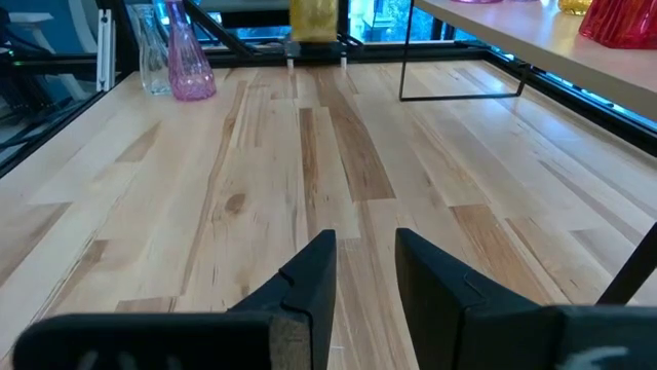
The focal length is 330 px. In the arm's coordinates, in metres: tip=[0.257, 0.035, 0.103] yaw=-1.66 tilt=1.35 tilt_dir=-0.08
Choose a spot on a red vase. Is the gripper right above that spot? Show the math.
Red vase: pixel (619, 24)
Going straight down, the gripper lands: below the image
Error right in the image ≈ 0.172 m
Error up in the image ≈ 0.155 m
Image right, in the arm's axes = (cos(yaw), sin(yaw)) = (cos(-1.66), sin(-1.66)) = (-0.089, -0.996)
Image up, in the arm's axes = (-sin(yaw), cos(yaw)) = (0.996, -0.089)
Move = error right * image right + error up * image up = 0.172 * (-0.089, -0.996) + 0.155 * (0.996, -0.089) = (0.139, -0.185) m
Target = tip + move = (0.257, 0.035) + (0.139, -0.185) = (0.396, -0.150) m
Distance to move = sqrt(0.139^2 + (-0.185)^2) = 0.231 m
Lined up (within 0.02 m)? 0.231 >= 0.02, so no
